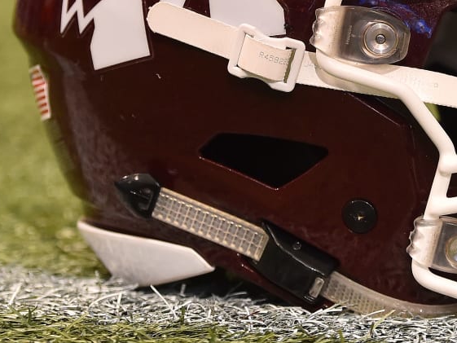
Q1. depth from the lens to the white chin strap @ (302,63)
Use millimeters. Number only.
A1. 767

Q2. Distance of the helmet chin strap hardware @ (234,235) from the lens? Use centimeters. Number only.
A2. 80

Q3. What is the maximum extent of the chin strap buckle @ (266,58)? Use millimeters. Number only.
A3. 32

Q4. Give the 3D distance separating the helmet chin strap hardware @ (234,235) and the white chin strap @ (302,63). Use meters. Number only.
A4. 0.09

